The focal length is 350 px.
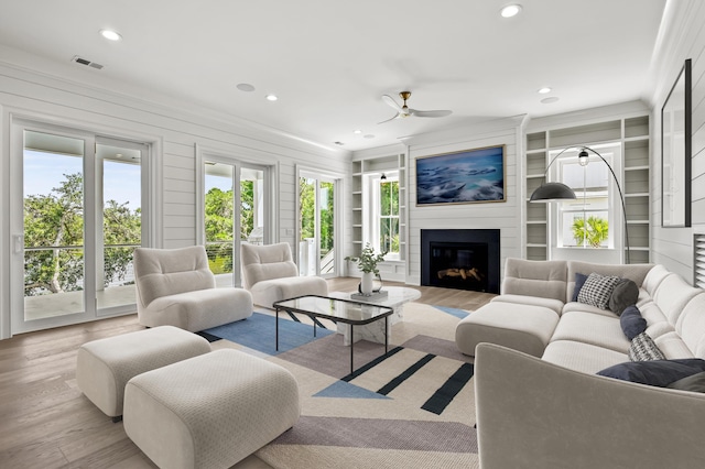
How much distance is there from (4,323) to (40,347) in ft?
2.04

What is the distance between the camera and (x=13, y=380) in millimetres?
2527

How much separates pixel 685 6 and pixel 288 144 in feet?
17.3

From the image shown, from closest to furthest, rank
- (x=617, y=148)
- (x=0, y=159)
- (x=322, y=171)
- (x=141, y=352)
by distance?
(x=141, y=352), (x=0, y=159), (x=617, y=148), (x=322, y=171)

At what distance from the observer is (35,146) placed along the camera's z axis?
375cm

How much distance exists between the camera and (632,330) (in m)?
2.21

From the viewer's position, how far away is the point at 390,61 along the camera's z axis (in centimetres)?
367

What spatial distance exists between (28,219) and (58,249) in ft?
1.35

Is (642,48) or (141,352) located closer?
(141,352)

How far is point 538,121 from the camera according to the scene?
5586mm

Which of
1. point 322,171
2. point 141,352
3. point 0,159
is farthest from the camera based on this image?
point 322,171

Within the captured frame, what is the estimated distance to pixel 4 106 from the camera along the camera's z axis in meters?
3.43

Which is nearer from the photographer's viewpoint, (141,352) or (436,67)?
(141,352)

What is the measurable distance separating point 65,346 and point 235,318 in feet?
4.97

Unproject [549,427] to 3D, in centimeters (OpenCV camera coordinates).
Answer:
(48, 47, 86)

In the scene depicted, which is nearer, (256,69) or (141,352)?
(141,352)

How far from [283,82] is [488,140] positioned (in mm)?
3543

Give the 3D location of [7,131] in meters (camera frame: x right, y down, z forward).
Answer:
(-3.39, -1.01, 3.45)

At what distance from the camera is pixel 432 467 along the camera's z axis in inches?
62.4

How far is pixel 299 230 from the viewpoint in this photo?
21.6ft

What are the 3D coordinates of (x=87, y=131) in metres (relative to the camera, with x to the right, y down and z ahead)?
(-3.07, -1.19, 4.07)

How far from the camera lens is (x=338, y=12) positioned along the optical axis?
2854mm

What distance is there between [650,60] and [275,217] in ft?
17.4
